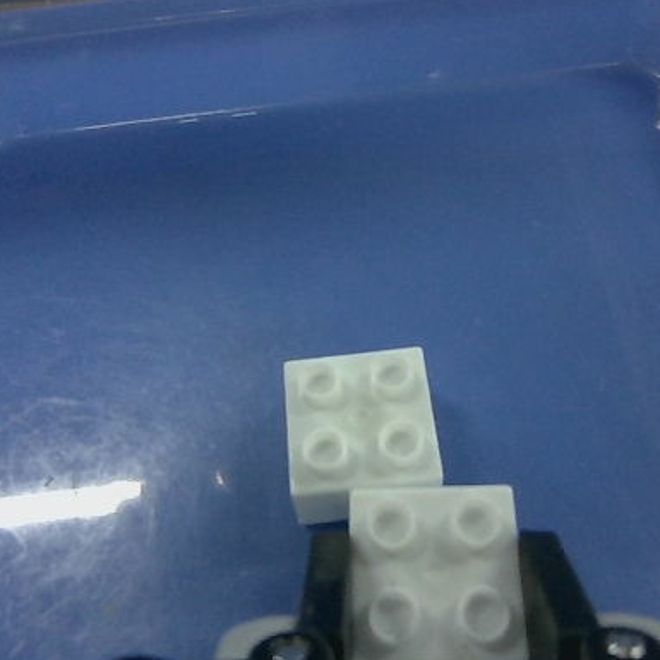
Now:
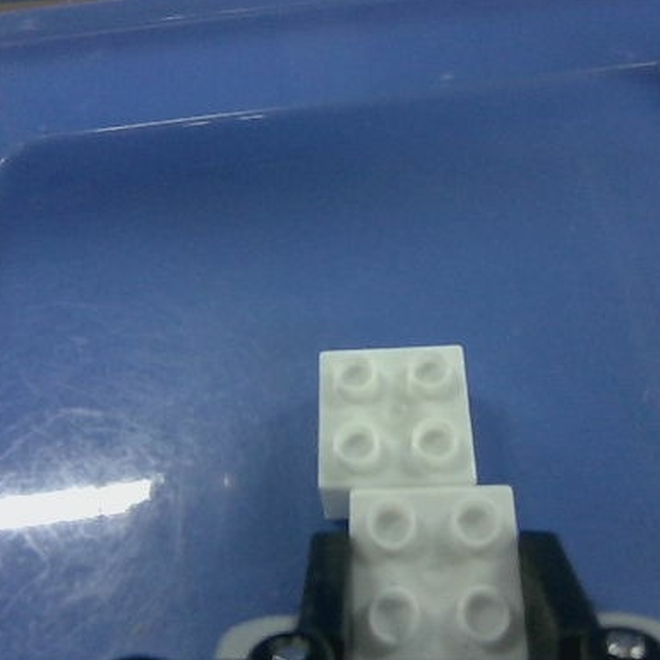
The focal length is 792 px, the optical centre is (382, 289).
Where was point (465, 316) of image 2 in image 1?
[431, 308]
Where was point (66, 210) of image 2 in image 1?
[45, 206]
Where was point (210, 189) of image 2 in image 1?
[185, 186]
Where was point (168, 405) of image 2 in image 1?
[143, 394]
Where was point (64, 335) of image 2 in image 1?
[42, 327]
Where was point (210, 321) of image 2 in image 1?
[184, 313]
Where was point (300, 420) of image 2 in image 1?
[270, 408]
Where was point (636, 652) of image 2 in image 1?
on the gripper
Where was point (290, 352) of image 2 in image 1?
[261, 343]
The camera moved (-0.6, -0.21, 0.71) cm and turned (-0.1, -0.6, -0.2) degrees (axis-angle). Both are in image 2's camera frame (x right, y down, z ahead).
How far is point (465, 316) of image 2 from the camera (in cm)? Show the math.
Same point in image 1: (431, 308)
Lens distortion: small
Without the rotation = (431, 308) rotated by (0.1, 0.6, 0.2) degrees = (439, 307)
Parallax in x = 439 - 465 = -26 px
Pixels from centre = 439 - 382 = 57 px
Depth = (focal length × move right - pixels from centre × move ahead) / parallax = (792 × (-0.6) - 57 × 0.71) / (-26) = (-475.2 - 40.47) / (-26) = -515.67 / (-26) = 19.8 cm
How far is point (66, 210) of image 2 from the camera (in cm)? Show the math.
Same point in image 1: (45, 206)
Lens distortion: small
Without the rotation = (45, 206) rotated by (0.1, 0.6, 0.2) degrees = (55, 204)
Parallax in x = 55 - 66 = -11 px
Pixels from centre = 55 - 382 = -327 px
Depth = (focal length × move right - pixels from centre × move ahead) / parallax = (792 × (-0.6) - (-327) × 0.71) / (-11) = (-475.2 - (-232.17)) / (-11) = -243.03 / (-11) = 22.1 cm
